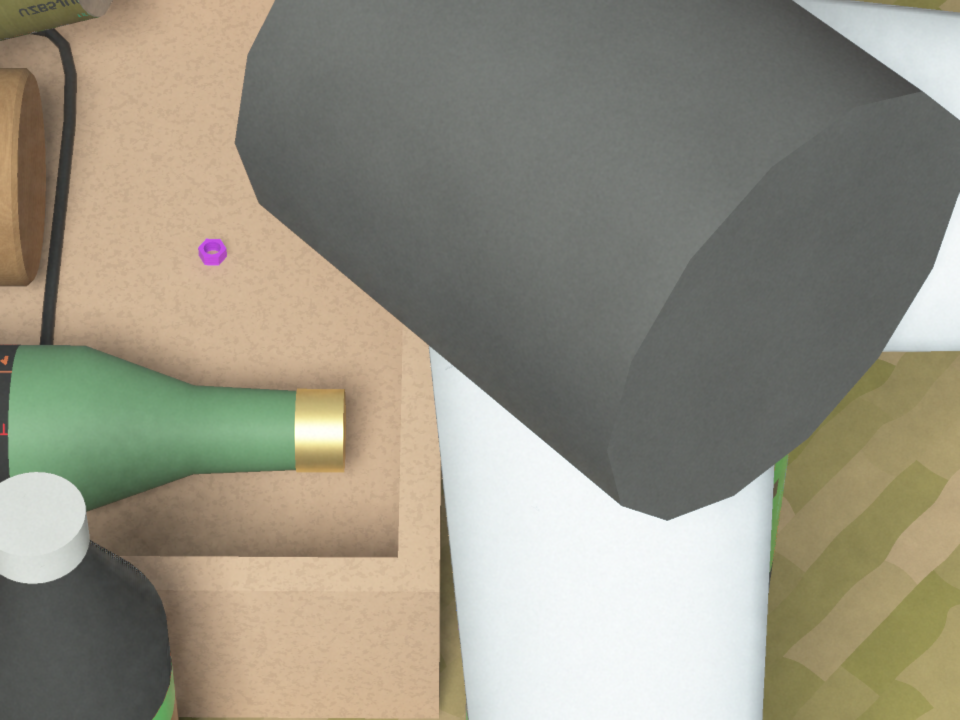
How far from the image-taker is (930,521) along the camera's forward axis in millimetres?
1109

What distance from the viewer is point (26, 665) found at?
876mm

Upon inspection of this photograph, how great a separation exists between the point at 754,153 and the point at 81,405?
1.996ft

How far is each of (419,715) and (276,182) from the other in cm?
53.6

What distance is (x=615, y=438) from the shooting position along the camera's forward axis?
19.47 inches

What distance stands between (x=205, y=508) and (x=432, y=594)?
0.462ft

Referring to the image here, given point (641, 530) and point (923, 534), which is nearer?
point (641, 530)

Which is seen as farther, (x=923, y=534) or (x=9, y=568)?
(x=923, y=534)

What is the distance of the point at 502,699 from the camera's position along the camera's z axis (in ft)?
2.092

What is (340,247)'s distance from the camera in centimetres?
53.3

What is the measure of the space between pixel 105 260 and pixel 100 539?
136 millimetres

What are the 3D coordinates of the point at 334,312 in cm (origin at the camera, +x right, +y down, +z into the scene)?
(-5.6, -1.8, 116.6)

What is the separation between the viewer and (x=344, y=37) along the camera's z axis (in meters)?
0.514

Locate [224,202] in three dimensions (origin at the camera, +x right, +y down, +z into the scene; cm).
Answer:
(-10.2, -6.3, 120.3)

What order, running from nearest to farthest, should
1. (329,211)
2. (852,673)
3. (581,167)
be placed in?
(581,167) → (329,211) → (852,673)

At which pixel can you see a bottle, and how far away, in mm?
(152, 424), 1065 mm

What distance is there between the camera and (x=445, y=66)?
1.649 feet

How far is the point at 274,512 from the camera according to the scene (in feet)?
3.621
